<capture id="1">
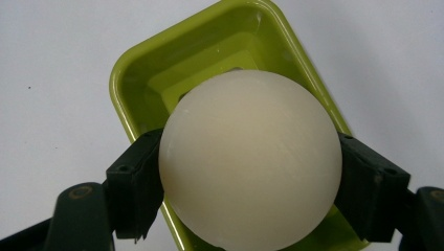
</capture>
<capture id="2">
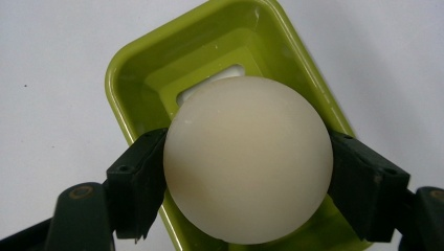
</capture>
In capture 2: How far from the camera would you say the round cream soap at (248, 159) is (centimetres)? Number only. 7.3
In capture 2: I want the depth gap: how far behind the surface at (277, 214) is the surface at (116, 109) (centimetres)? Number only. 3.3
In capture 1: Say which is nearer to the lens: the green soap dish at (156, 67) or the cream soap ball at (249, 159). cream soap ball
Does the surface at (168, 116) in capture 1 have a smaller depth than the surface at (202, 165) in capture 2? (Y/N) N
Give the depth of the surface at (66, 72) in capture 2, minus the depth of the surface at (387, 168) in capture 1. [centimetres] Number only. 8.6
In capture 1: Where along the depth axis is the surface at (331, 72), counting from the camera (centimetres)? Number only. 13.7
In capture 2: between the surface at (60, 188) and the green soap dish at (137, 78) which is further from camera surface at (60, 188)
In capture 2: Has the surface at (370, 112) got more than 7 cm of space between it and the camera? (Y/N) Y
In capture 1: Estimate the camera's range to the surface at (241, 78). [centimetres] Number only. 7.6
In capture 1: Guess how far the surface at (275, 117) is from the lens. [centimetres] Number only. 7.1
